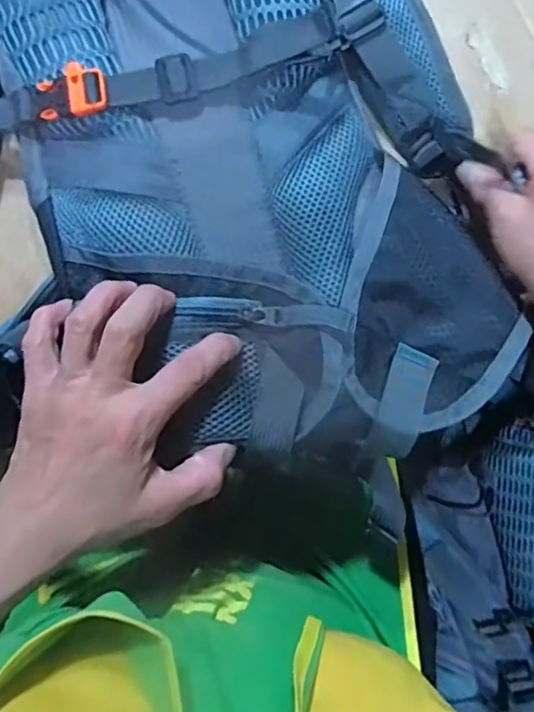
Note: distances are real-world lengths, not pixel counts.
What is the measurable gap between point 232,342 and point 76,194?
0.132 metres

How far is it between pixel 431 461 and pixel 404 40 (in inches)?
20.25

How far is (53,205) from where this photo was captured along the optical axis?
0.350m

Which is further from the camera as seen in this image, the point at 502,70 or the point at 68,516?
the point at 502,70

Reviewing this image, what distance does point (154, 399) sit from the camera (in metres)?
0.300

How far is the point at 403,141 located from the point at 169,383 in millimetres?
216

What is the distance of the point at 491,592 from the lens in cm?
72.2

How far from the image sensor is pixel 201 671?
0.284 metres

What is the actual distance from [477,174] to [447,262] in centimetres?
5.9

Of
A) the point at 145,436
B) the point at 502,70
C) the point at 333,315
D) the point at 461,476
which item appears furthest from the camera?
the point at 461,476

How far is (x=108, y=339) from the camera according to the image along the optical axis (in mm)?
296

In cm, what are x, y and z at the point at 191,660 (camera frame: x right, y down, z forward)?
(-3.1, 12.7, 28.8)

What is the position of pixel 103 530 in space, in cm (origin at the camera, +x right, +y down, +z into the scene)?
(-7.6, 7.8, 30.2)

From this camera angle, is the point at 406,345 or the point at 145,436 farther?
the point at 406,345

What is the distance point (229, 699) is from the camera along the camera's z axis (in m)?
0.276

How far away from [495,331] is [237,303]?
5.98 inches

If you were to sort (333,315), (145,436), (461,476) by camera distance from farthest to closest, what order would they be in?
(461,476) → (333,315) → (145,436)

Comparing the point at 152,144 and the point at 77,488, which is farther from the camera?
the point at 152,144

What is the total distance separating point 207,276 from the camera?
33.0cm

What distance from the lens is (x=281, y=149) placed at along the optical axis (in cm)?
34.5

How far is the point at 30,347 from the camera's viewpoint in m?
0.319

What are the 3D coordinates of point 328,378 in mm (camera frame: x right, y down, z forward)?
(35, 10, 334)

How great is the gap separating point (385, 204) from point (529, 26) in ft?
0.713
